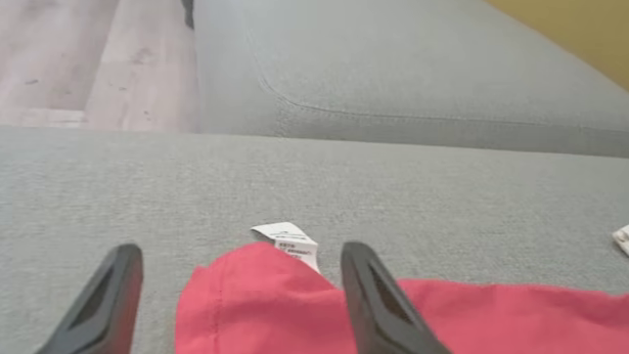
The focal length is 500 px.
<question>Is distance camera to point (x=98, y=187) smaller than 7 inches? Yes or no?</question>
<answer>No.</answer>
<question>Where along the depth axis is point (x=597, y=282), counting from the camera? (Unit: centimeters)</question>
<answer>Approx. 28.7 centimeters.</answer>
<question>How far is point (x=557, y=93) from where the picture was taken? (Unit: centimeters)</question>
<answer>Approx. 66.6 centimeters.</answer>
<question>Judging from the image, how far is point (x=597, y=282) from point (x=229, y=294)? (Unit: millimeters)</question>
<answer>Approx. 208 millimeters.</answer>
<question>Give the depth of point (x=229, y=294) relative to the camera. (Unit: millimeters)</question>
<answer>Approx. 196 millimeters.</answer>
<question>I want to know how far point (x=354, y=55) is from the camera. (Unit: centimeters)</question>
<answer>Approx. 62.7 centimeters.</answer>
